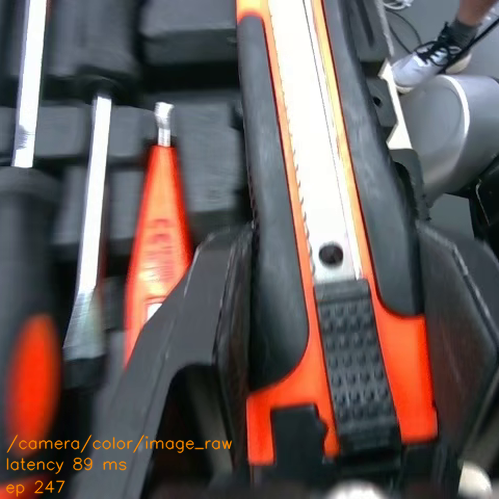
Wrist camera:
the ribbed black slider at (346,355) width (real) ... 0.011 metres
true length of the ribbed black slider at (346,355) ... 0.034 metres
